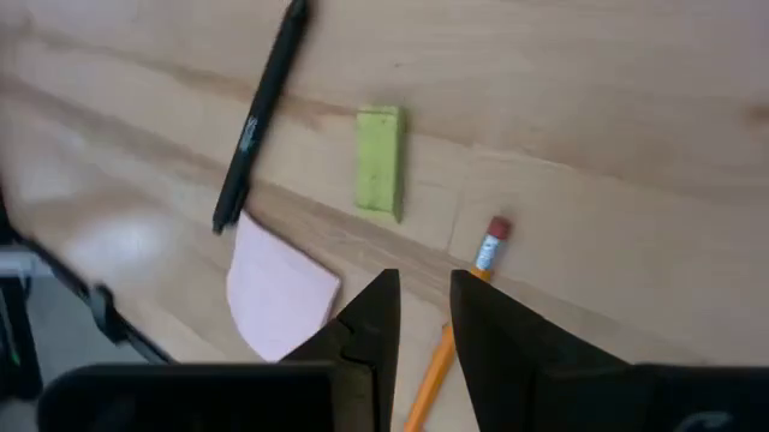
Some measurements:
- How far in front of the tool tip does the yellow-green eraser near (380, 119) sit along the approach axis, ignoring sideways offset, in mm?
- 67 millimeters
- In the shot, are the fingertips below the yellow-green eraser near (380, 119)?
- Yes
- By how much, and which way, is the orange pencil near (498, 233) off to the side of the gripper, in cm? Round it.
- 3 centimeters right
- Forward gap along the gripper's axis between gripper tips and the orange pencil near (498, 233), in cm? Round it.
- 4 centimeters
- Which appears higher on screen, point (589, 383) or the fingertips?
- The fingertips
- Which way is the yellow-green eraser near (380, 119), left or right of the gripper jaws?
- Left
